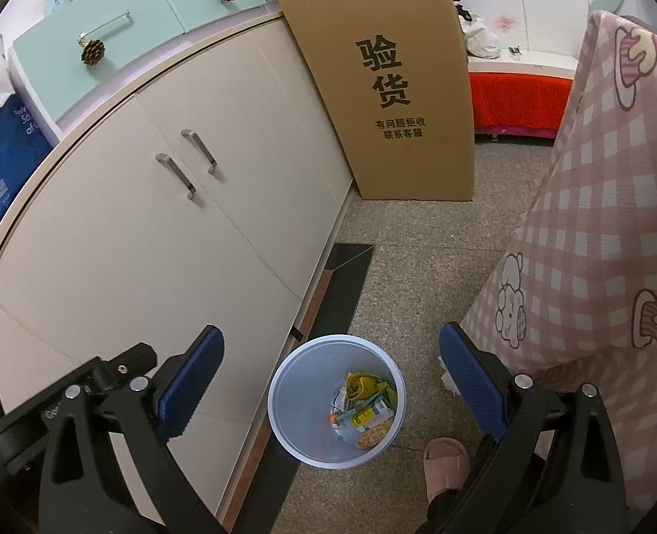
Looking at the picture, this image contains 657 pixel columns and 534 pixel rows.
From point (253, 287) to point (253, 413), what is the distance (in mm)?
339

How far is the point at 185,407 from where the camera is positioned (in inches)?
2.83

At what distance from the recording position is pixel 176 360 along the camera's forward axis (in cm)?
8.1

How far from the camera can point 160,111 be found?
329 mm

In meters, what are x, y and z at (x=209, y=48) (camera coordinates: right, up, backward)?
(-0.243, 0.431, -0.370)

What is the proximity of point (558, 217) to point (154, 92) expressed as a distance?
1.742ft

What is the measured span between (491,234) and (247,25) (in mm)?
909

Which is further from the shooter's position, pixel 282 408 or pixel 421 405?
pixel 421 405

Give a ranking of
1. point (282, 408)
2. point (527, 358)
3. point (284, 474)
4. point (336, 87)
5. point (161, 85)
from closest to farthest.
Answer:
1. point (527, 358)
2. point (161, 85)
3. point (282, 408)
4. point (284, 474)
5. point (336, 87)

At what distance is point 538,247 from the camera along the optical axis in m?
0.143

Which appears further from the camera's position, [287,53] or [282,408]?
[287,53]

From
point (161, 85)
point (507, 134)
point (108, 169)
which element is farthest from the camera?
point (507, 134)

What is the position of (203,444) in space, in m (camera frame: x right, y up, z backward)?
(-0.276, -0.401, -0.463)

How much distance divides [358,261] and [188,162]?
0.613 m

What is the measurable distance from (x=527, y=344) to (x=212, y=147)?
0.547 metres

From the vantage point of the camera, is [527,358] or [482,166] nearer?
[527,358]

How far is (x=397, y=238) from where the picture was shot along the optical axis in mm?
879

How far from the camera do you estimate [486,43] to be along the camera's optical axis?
65.5 cm

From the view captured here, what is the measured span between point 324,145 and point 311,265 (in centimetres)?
38.1

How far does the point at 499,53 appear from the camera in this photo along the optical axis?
68.5cm

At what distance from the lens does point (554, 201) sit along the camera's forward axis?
0.396ft

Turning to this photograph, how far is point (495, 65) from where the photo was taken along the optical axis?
669 millimetres

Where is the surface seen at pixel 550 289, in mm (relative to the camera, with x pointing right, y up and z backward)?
(137, -17, -126)
